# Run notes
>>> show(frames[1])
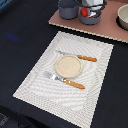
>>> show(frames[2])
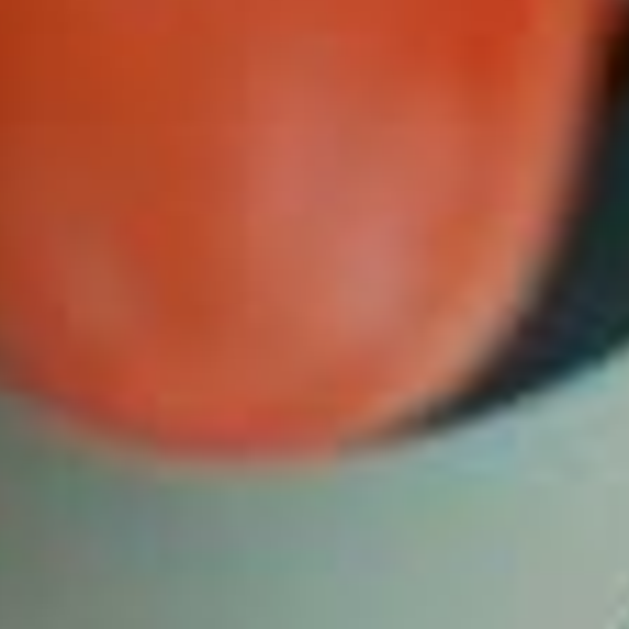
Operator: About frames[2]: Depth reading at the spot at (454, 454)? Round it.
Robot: 22 cm
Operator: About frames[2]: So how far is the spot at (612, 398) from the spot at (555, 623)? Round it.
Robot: 3 cm
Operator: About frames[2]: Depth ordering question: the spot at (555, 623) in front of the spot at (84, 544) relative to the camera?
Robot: no
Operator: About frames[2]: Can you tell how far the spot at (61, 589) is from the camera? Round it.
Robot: 20 cm
